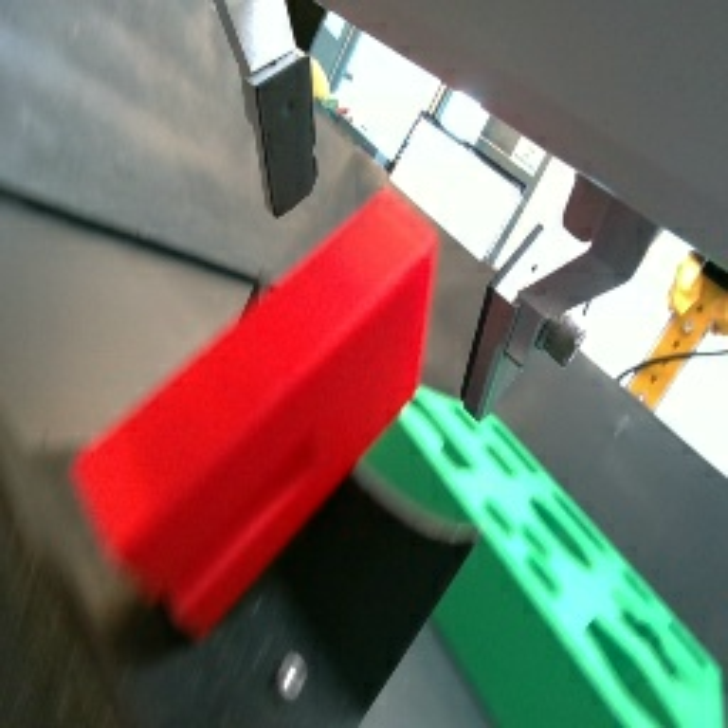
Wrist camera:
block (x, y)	(263, 422)
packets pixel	No packets in view
